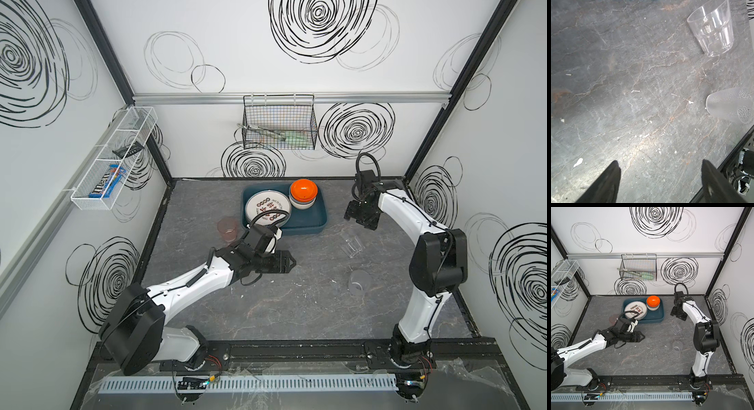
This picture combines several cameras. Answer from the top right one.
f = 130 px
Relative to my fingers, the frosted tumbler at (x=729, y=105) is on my right.
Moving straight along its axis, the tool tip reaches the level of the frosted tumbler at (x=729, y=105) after 16.0 cm.
